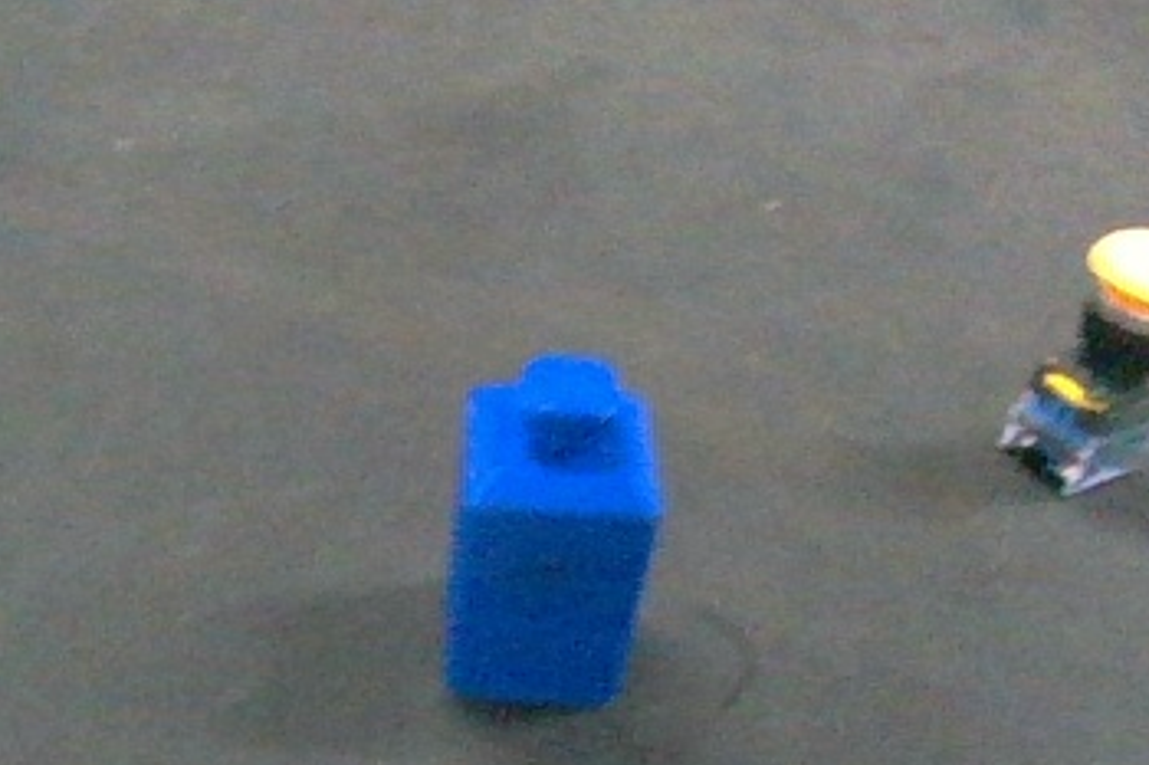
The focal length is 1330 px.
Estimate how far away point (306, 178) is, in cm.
58.3
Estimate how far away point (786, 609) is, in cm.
39.1
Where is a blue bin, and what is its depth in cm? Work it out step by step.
Pixel: (556, 484)
Endpoints: (458, 522), (654, 542)
Apparent size = sqrt((654 - 458)**2 + (542 - 522)**2) = 197 px
Actual size ~ 4.7 cm
Distance from the camera = focal length * actual size / apparent size = 1330 * 4.7 / 197 = 31.7 cm
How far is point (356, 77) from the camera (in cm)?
67.1
